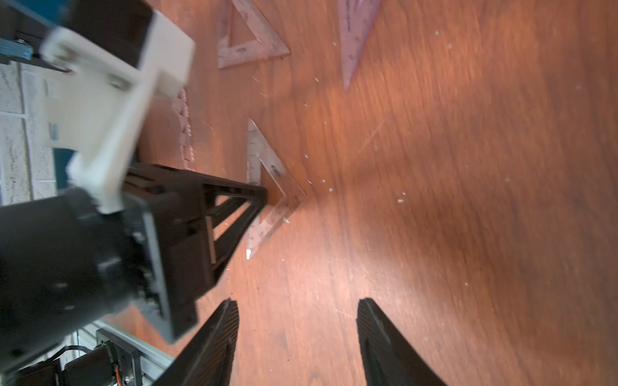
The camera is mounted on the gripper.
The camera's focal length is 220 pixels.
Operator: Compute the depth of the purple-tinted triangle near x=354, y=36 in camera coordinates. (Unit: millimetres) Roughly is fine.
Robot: 133 mm
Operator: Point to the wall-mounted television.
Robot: not in view
